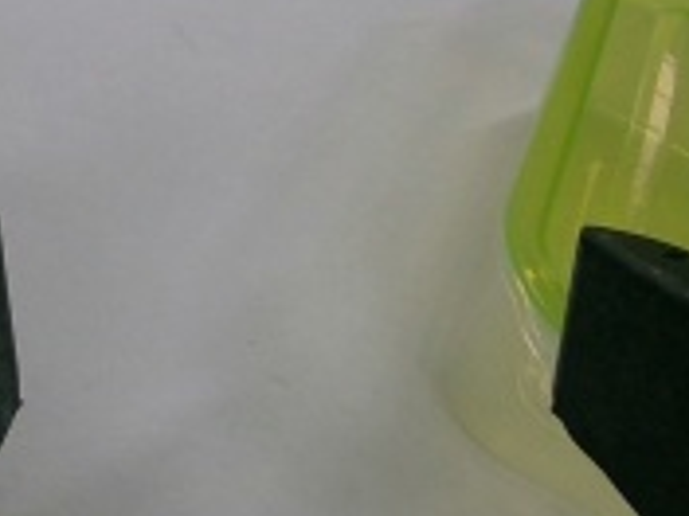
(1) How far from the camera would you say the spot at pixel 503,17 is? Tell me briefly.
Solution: Approximately 28.0 cm.
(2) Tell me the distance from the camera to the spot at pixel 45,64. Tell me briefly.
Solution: 19.4 cm.
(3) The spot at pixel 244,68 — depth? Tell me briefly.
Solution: Approximately 22.0 cm.
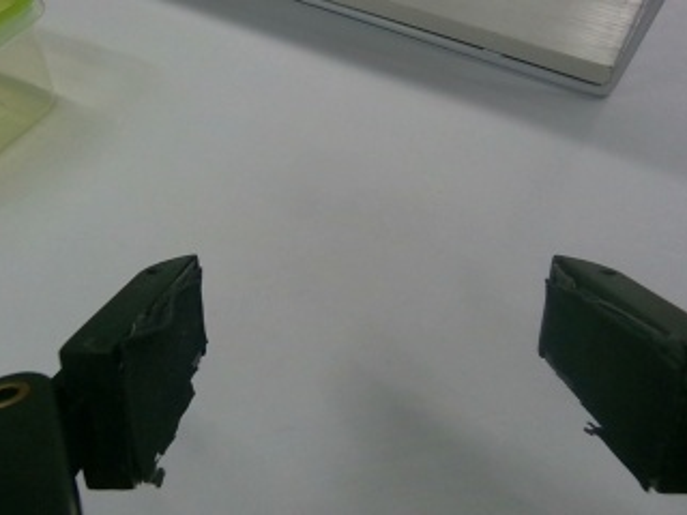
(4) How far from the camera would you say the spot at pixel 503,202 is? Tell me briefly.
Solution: Approximately 19.1 cm.
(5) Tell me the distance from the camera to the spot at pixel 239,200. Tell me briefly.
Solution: 19.0 cm.
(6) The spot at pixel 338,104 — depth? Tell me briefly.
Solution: Approximately 22.7 cm.
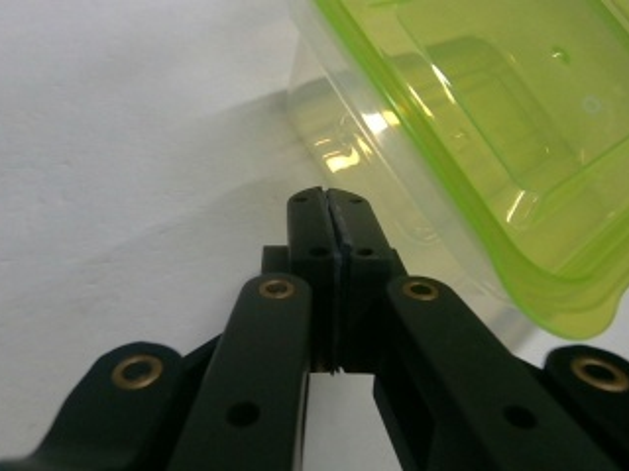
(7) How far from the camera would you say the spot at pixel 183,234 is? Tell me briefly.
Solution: Approximately 11.4 cm.
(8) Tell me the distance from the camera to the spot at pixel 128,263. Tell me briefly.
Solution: 10.5 cm.
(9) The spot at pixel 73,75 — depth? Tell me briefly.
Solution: Approximately 11.9 cm.
